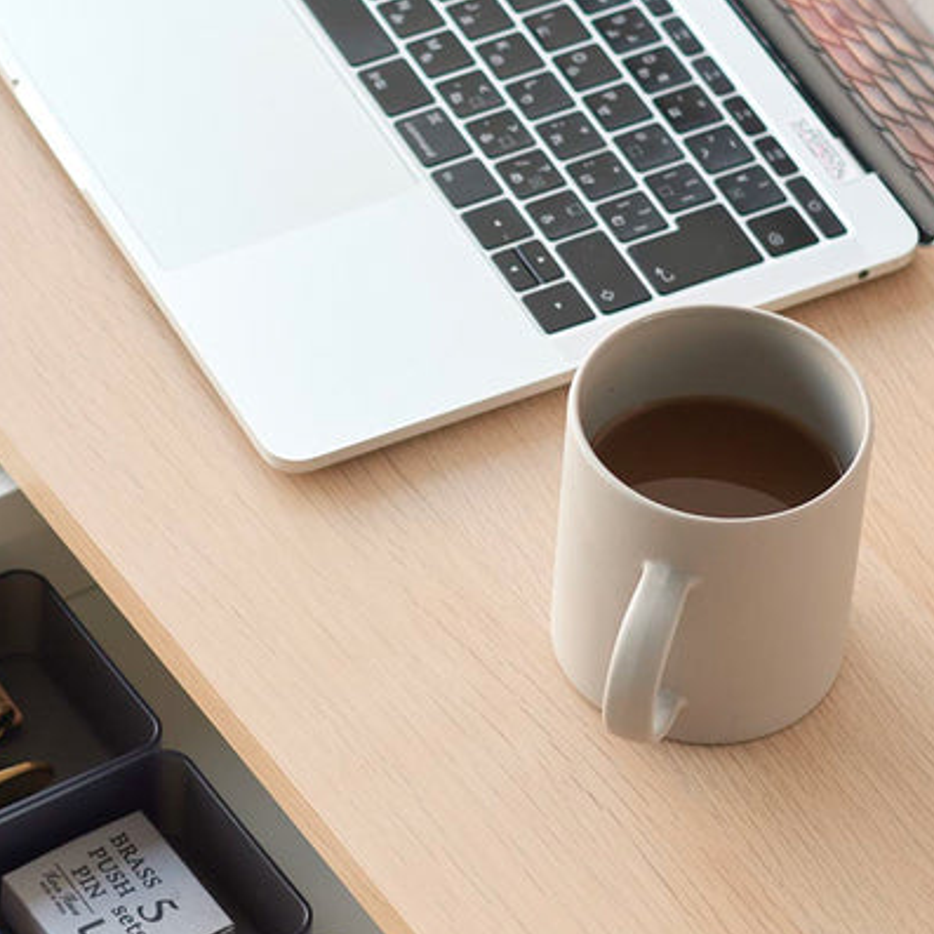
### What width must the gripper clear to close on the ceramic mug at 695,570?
7.2 cm

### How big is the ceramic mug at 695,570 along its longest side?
10.6 cm

